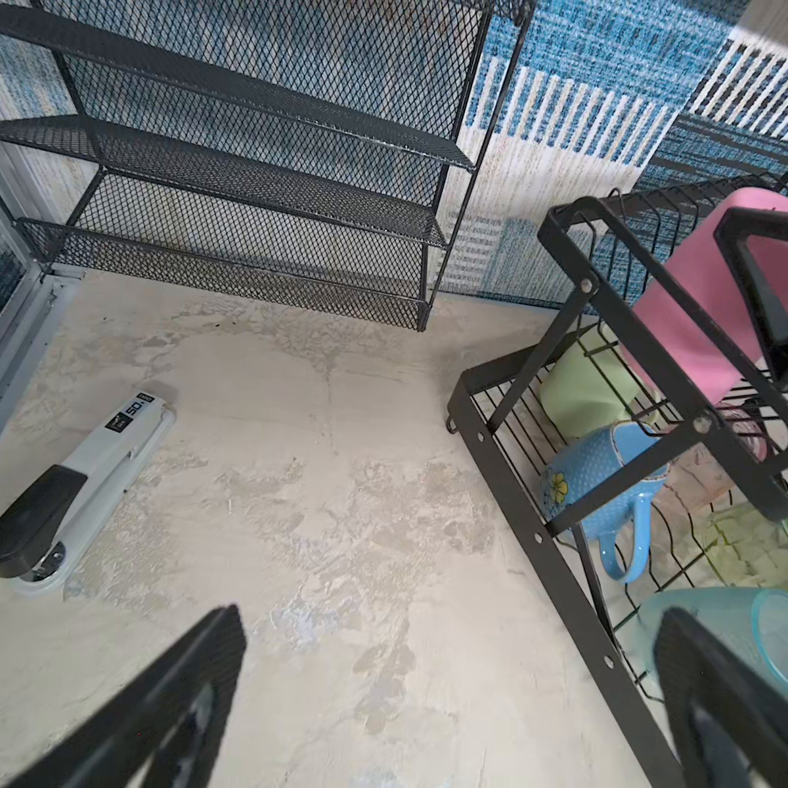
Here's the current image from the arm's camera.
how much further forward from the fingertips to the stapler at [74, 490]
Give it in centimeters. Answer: I'd say 18.2 cm.
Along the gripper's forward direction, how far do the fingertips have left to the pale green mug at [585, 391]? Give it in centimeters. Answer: Looks like 32.2 cm.
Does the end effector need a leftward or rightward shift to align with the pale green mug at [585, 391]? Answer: Right, I think.
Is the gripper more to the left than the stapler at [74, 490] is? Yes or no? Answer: no
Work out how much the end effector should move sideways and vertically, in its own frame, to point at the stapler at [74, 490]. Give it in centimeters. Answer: The alignment correction needed for the stapler at [74, 490] in the gripper frame is 26.3 cm to the left and 11.4 cm down.
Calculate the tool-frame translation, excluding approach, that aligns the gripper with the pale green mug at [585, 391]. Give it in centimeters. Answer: The gripper should go 13.3 cm to the right and 11.5 cm down.
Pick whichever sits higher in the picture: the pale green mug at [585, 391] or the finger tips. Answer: The pale green mug at [585, 391] is higher in the picture.
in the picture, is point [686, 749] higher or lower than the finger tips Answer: In the picture, point [686, 749] appears lower than the finger tips.
